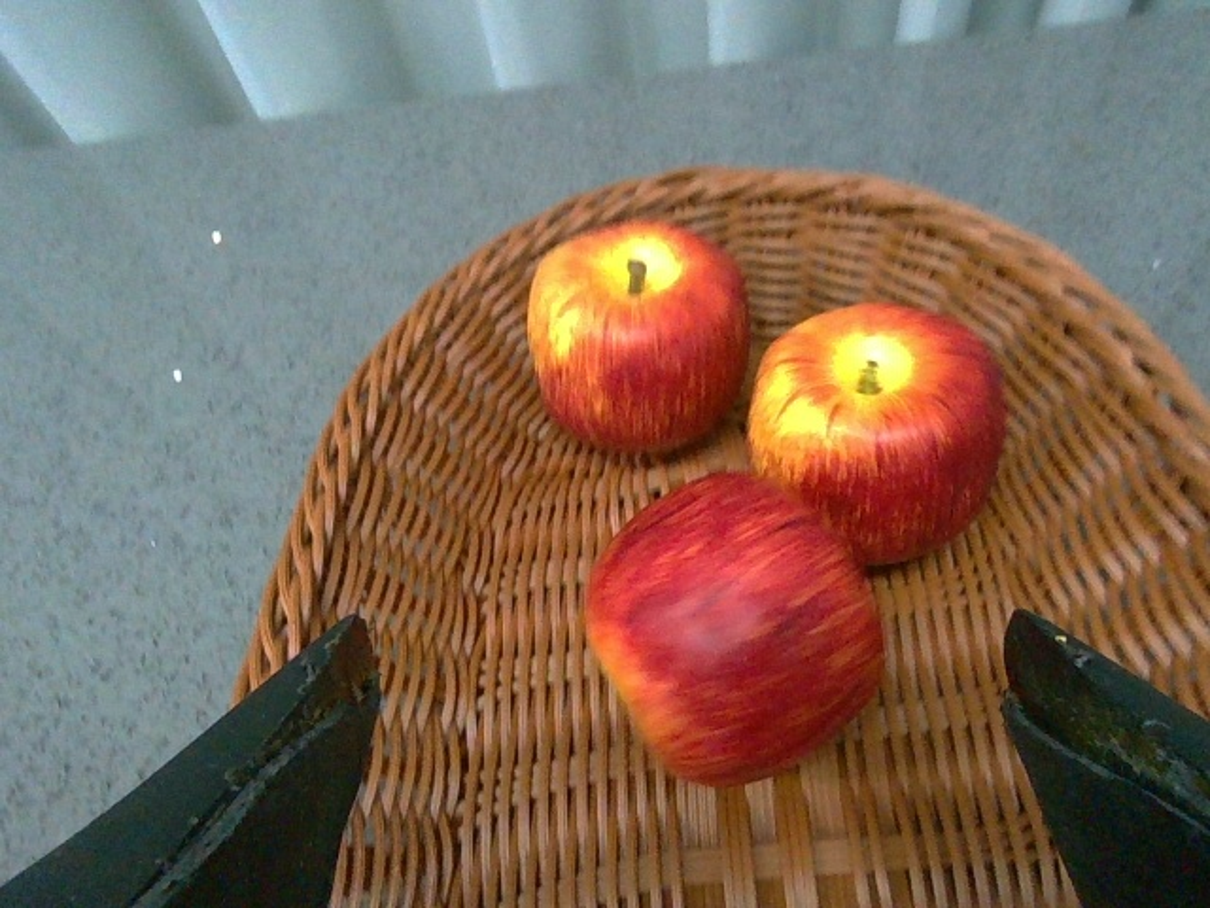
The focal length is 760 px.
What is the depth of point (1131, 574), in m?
0.190
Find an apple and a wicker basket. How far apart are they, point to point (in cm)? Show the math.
Apple: at (732, 623), depth ≈ 15.5 cm
Wicker basket: at (450, 521), depth ≈ 24.8 cm
Offset in the image plane ≈ 7.8 cm
Depth offset = 24.8 - 15.5 = 9.3 cm
Straight-line distance = √(offset in the image plane² + depth offset²) = √(7.8² + 9.3²) = 12.1 cm
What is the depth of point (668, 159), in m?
0.397
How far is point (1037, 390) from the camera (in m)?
0.225
